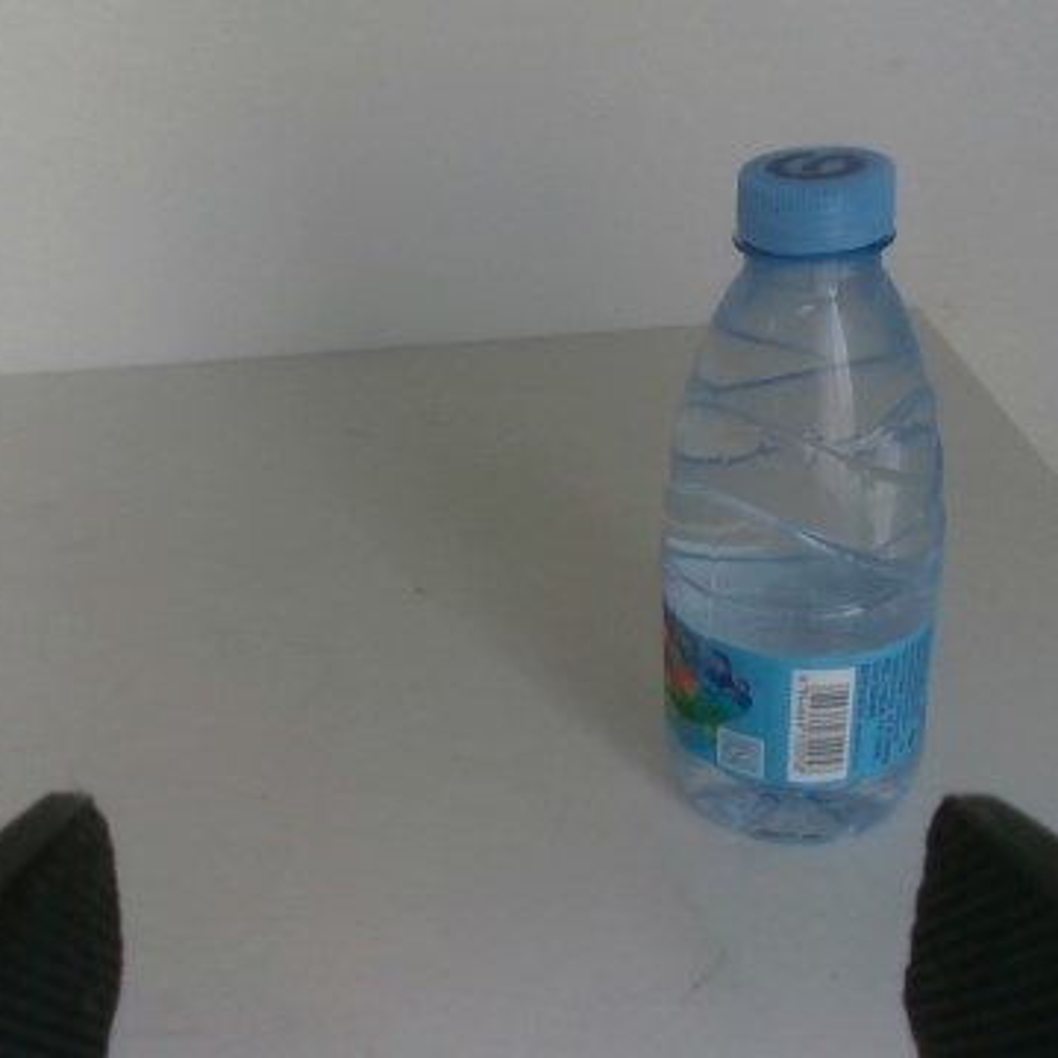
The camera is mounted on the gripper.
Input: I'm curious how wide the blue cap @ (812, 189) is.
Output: About 3.0 cm.
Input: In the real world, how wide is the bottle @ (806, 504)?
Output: Best guess: 6.1 cm.
